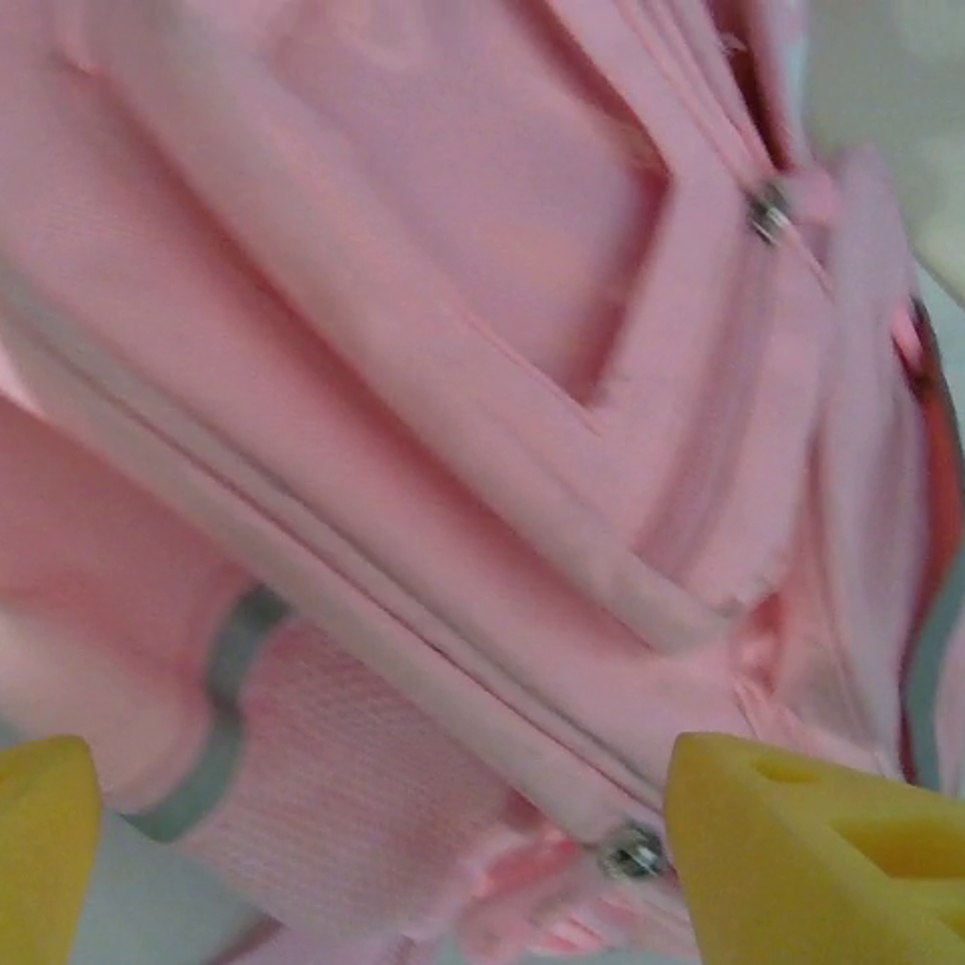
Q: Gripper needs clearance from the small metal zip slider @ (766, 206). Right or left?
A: left
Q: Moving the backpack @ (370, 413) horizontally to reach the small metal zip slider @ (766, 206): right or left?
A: right
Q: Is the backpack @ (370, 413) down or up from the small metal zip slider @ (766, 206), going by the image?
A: down
